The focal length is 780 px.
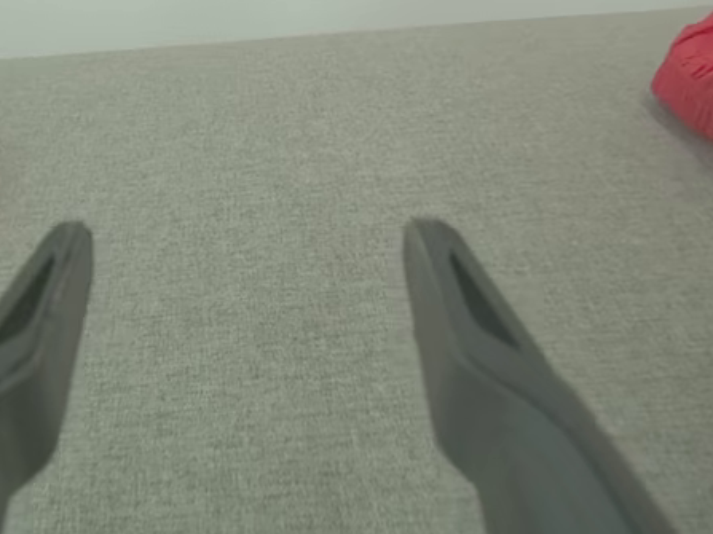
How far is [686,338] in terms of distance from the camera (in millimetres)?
251

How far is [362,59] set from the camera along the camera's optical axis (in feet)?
1.34

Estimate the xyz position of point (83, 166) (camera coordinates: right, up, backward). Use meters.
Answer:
(-0.117, 0.043, -0.317)

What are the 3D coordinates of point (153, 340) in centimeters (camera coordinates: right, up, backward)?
(-6.5, -2.4, -24.2)

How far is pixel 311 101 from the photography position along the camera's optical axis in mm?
365

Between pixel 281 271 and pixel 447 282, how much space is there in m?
0.17

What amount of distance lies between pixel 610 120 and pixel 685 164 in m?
0.04

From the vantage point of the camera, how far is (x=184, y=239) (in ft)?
0.91

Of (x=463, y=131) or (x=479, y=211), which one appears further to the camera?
(x=463, y=131)

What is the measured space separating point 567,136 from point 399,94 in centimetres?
7.9

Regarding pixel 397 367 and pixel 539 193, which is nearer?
pixel 397 367

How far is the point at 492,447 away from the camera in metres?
0.09

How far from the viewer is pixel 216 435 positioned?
21.8 centimetres

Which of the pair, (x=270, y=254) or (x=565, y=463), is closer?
(x=565, y=463)

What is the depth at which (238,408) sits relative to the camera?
0.738ft

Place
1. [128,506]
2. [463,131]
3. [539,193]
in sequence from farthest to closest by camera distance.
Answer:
[463,131] > [539,193] > [128,506]

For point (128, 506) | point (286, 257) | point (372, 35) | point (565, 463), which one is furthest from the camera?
point (372, 35)

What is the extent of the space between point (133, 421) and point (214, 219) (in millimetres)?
93

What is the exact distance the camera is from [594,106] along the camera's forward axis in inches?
14.11

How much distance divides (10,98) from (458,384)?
362 mm

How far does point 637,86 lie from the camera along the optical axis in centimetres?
37.5

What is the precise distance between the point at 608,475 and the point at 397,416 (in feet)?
0.49

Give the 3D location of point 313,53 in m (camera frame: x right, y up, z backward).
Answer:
(-0.024, 0.117, -0.419)
